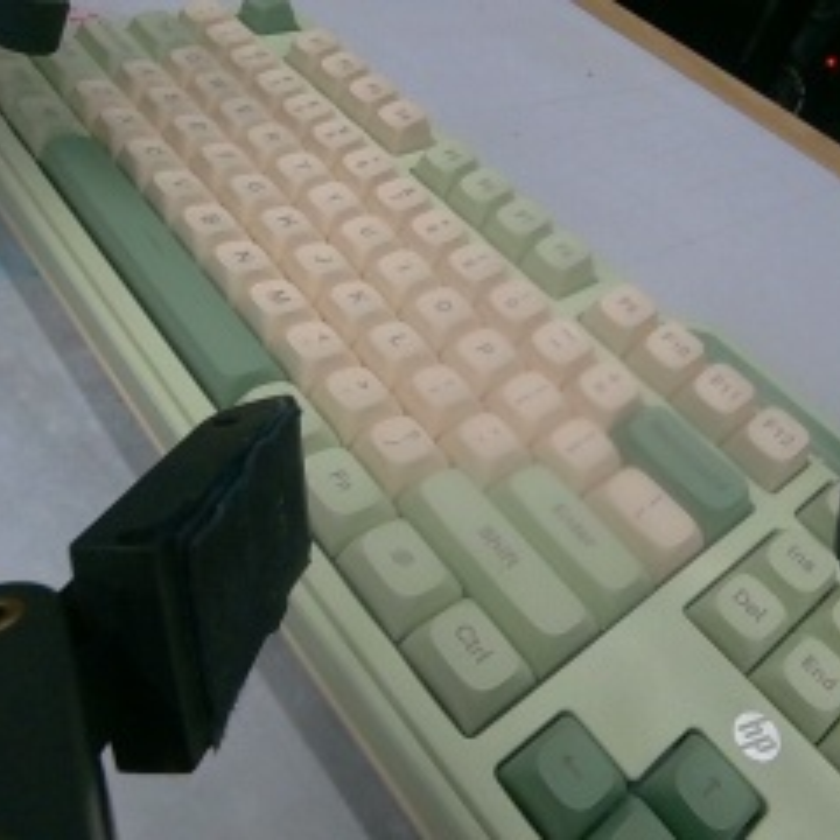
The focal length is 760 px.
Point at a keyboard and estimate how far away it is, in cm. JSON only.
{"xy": [610, 666], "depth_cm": 15.9}
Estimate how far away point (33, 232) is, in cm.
21.7
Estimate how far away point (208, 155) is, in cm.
23.6
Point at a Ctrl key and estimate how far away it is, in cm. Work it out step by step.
Pixel: (470, 666)
Edge pixels: (435, 619), (502, 709)
Span in pixels = √((502 − 435)² + (709 − 619)²) = 112 px
Physical span ≈ 2.1 cm
Distance = focal length × physical span / span in pixels = 760 × 2.1 / 112 = 14.2 cm
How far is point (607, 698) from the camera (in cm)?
15.5
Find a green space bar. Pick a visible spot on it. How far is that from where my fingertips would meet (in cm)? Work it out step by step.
Where the fingertips would meet: at (573, 464), depth ≈ 11.2 cm
Green space bar: at (218, 348), depth ≈ 18.6 cm
Forward = object depth − fingertip depth = 18.6 − 11.2 = 7.4 cm
Right of the fingertips ≈ -8.1 cm
Down from the fingertips ≈ -2.4 cm
Total distance = √(forward² + right² + down²) = √(7.4² + (-8.1)² + (-2.4)²) = 11.2 cm
